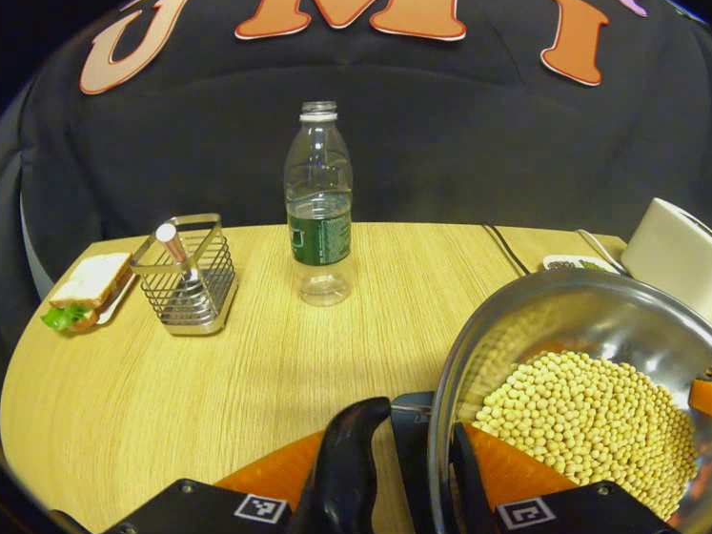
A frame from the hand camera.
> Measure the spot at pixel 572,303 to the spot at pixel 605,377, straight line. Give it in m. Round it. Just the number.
0.07
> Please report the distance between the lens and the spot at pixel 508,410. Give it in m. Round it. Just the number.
0.14
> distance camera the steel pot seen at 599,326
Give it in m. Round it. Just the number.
0.17
